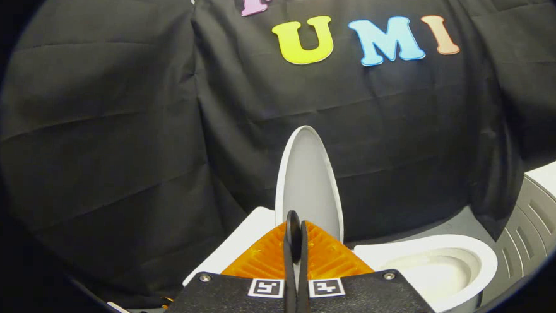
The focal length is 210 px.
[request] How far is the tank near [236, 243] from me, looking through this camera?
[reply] 390 millimeters
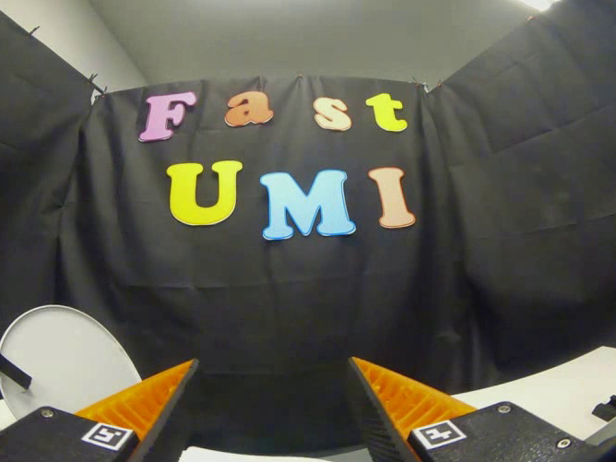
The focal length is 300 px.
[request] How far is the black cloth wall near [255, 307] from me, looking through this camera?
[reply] 1028 millimeters
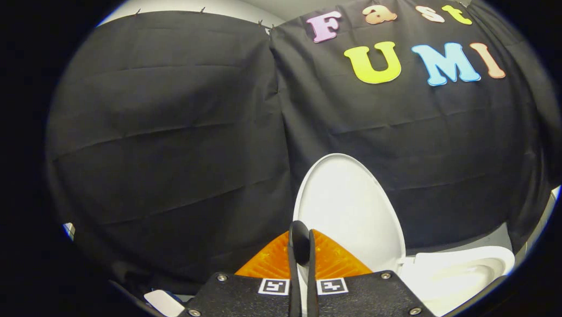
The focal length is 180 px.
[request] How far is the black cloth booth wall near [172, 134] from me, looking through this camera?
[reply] 664 millimeters
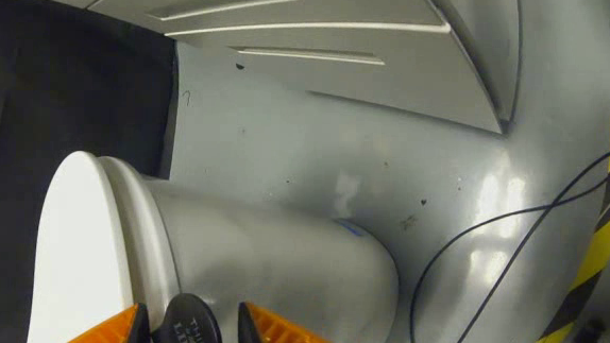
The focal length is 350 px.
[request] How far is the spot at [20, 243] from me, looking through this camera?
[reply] 675 millimeters
